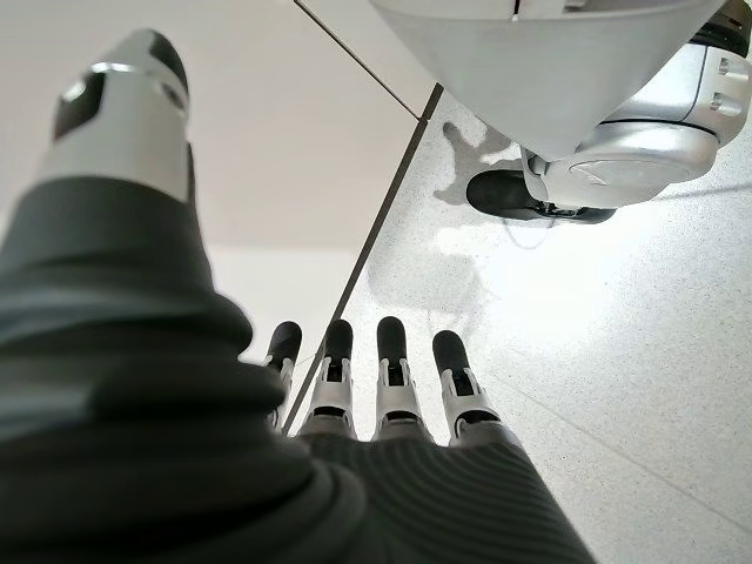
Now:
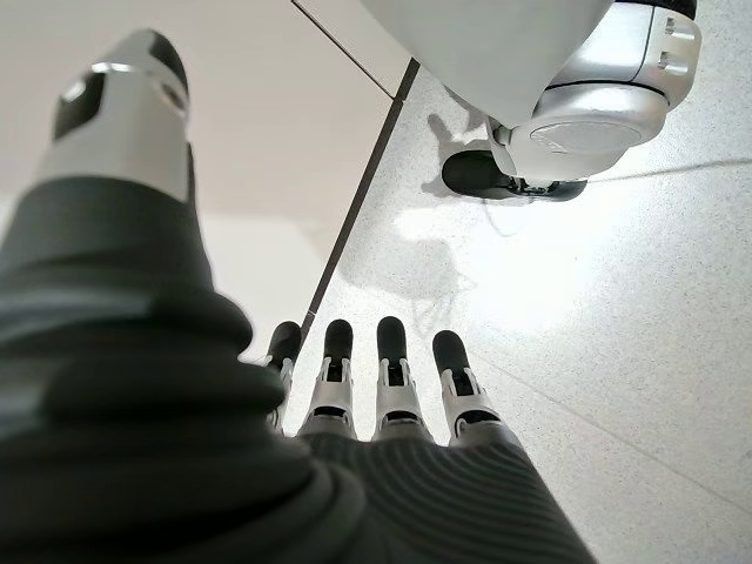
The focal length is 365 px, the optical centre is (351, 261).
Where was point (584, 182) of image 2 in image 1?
[616, 209]
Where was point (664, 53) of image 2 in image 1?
[717, 94]
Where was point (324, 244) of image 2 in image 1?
[345, 264]
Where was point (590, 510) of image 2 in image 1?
[618, 545]
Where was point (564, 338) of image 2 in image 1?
[593, 365]
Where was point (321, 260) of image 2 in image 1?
[341, 278]
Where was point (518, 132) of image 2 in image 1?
[557, 165]
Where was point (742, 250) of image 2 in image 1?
out of view
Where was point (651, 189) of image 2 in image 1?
[686, 214]
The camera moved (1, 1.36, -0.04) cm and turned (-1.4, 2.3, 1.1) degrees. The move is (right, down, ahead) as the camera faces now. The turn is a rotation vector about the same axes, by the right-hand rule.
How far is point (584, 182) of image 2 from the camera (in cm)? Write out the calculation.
Same point in image 1: (616, 209)
Lens distortion: too large to triangulate
Depth ≈ 48.4 cm
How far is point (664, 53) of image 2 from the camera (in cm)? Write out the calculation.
Same point in image 1: (717, 94)
Lens distortion: too large to triangulate
Depth ≈ 18.9 cm
